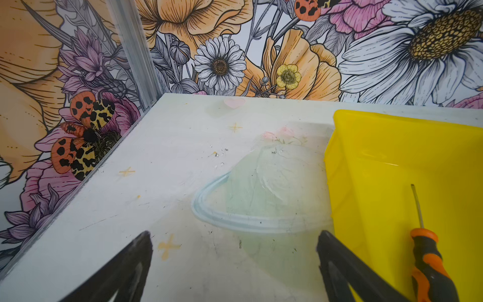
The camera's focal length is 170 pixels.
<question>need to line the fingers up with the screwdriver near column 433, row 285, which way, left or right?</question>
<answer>right</answer>
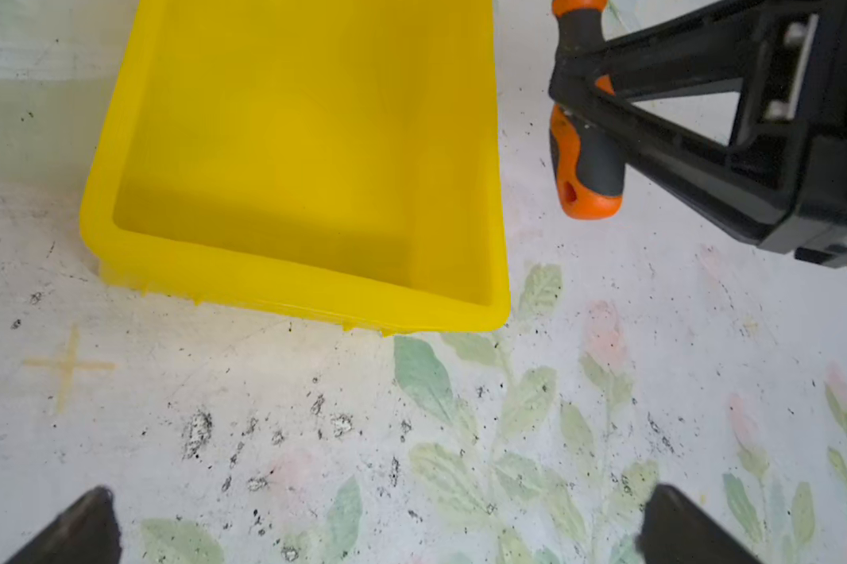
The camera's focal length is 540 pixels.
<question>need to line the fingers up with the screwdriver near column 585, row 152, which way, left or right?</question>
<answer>right</answer>
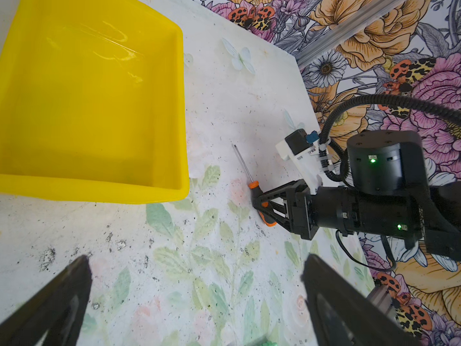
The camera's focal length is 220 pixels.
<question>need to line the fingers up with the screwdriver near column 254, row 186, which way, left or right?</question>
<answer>right</answer>
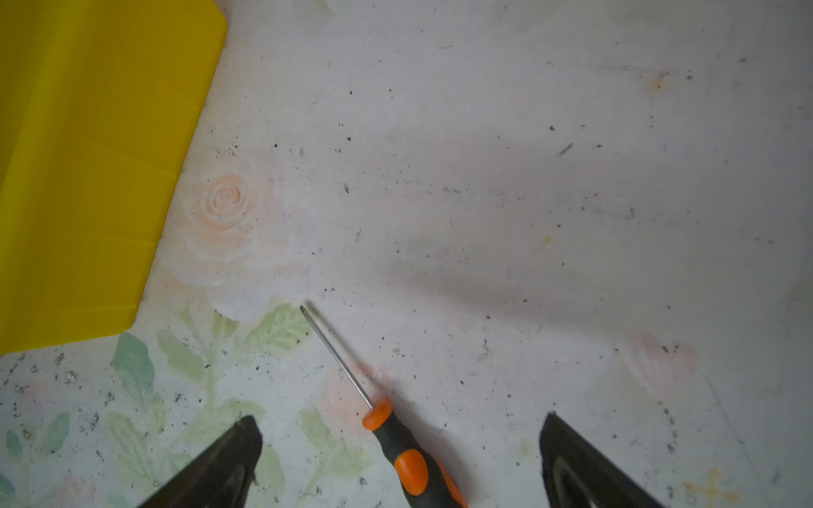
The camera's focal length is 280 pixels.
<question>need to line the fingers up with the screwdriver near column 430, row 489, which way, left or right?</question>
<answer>right</answer>
